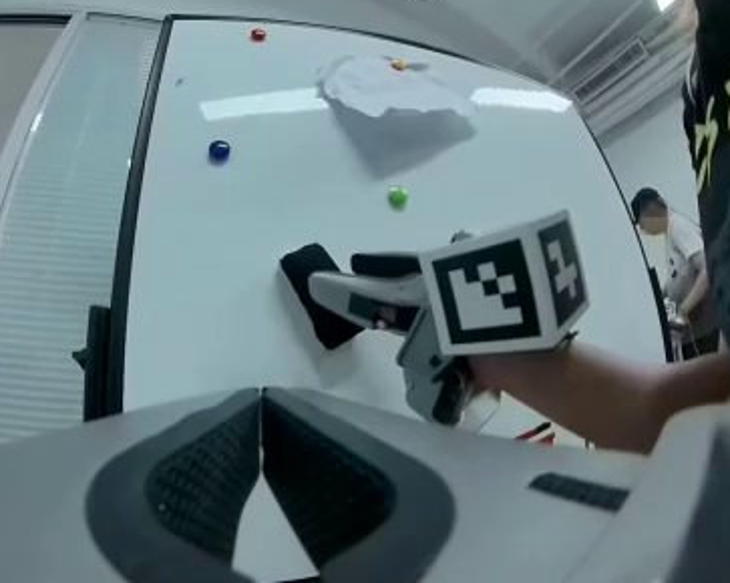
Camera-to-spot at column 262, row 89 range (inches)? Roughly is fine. 14 inches
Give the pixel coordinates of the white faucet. not in view
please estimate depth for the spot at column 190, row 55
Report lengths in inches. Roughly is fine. 12 inches
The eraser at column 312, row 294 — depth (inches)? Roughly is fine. 11 inches
